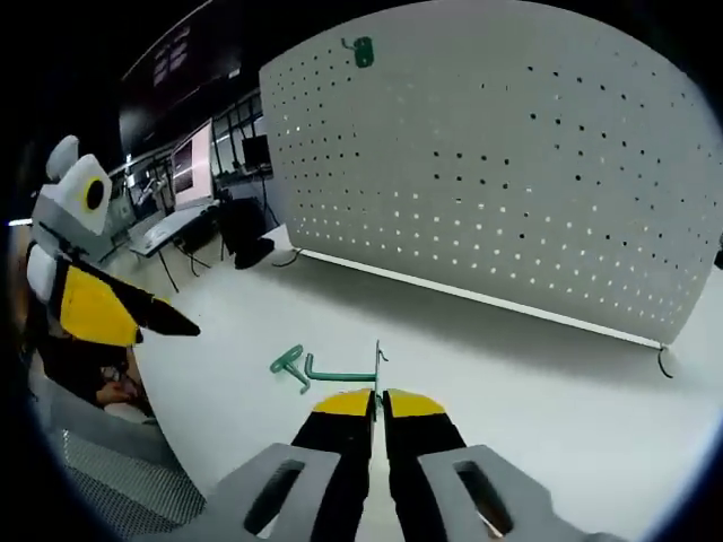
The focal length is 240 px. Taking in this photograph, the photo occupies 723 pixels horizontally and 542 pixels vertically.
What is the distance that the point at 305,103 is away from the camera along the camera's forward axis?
26.4 cm

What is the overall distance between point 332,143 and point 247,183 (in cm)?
252.4

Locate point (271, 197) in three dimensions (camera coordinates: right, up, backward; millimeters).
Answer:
(-1042, 807, -2137)

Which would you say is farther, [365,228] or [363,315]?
[365,228]

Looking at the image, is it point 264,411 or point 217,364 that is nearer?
point 264,411

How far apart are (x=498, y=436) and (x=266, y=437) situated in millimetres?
206

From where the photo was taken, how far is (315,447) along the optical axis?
2.24 inches

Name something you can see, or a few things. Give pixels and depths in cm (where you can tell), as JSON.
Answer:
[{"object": "white table", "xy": [531, 373], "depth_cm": 19.4}, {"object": "white pegboard", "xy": [508, 169], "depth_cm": 19.4}, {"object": "green hook assembly", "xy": [339, 376]}]

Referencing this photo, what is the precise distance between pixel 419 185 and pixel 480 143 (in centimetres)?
8.8

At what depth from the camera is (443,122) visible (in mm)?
201

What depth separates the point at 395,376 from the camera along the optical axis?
219 mm

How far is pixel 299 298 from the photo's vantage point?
33.7cm

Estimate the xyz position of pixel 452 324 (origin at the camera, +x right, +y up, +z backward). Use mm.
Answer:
(90, -56, -268)

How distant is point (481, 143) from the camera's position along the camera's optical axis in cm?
19.4

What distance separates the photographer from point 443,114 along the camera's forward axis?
0.197 m

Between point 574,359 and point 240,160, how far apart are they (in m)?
5.692

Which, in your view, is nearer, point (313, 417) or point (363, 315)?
point (313, 417)

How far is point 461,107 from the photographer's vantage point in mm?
183
